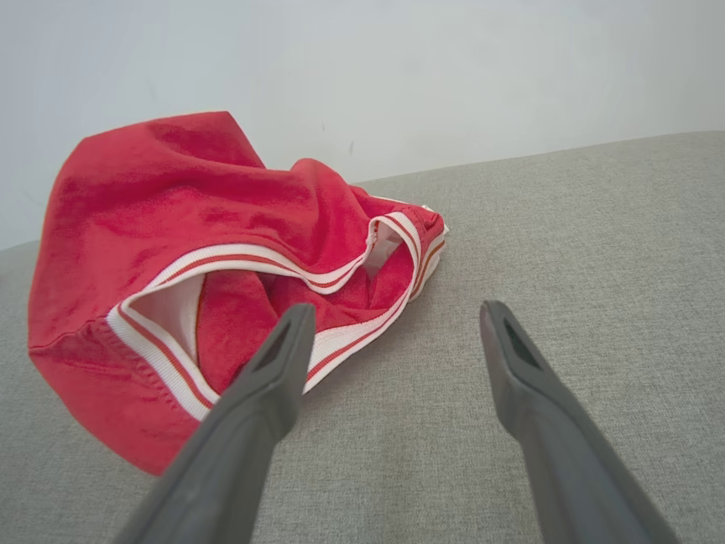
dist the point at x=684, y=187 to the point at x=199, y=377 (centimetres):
37
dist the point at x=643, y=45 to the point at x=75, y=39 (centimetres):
78
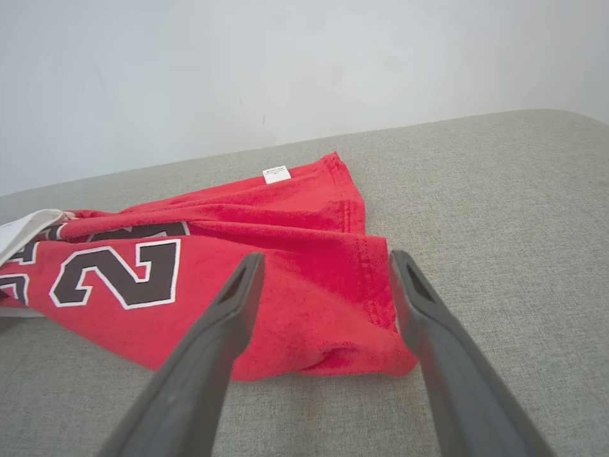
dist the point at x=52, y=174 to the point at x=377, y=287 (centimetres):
80
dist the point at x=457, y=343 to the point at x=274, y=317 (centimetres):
12
